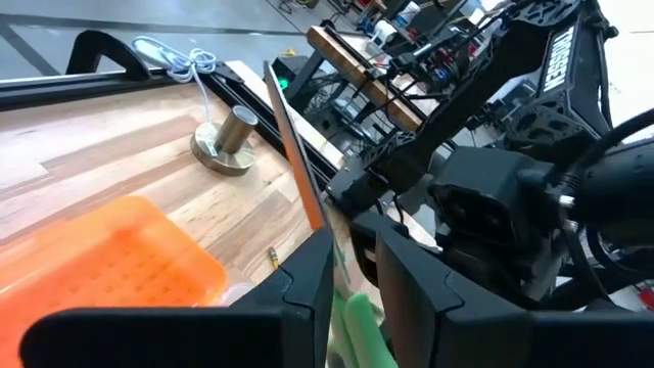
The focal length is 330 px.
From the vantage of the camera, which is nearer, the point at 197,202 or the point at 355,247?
the point at 355,247

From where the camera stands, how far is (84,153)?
0.360m

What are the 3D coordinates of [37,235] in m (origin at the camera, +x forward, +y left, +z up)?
(0.255, 0.228, -0.038)

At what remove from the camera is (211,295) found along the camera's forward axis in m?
0.333

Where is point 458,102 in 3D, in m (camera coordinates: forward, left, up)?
(0.479, -0.187, 0.122)

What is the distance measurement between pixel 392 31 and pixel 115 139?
212.7 centimetres

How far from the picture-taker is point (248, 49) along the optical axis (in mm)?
3045

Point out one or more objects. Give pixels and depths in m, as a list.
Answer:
- blades [297, 153]: 0.129 m

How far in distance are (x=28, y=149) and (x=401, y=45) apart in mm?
2289

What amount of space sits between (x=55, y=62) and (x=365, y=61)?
1464 mm

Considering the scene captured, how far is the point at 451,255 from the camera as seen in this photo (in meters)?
0.194

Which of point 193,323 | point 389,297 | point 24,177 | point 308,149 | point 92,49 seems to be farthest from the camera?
point 308,149

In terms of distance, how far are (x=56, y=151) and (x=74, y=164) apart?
0.020 m

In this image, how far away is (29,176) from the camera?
30.9 centimetres

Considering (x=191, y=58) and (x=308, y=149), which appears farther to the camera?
(x=308, y=149)

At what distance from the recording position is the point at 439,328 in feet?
0.221

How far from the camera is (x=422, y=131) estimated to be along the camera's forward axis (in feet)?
1.695

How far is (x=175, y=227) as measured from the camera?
0.331 metres
